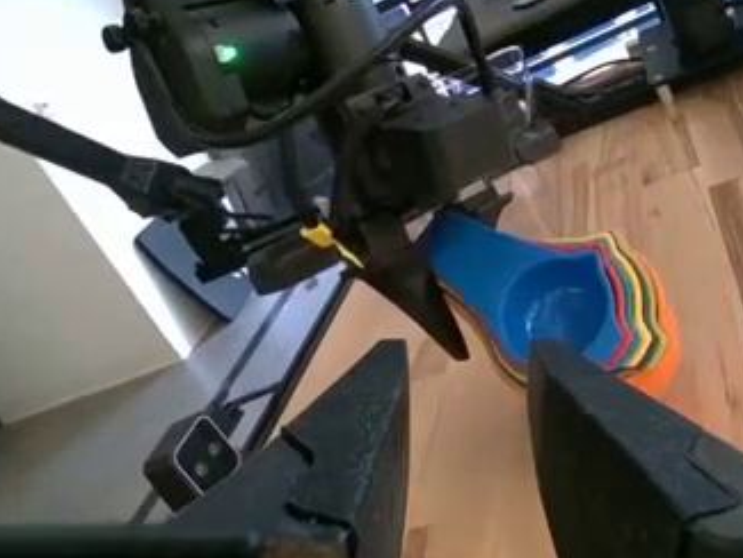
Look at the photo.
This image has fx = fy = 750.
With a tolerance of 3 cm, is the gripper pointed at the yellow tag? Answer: no
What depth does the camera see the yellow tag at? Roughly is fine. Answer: Roughly 35 cm.
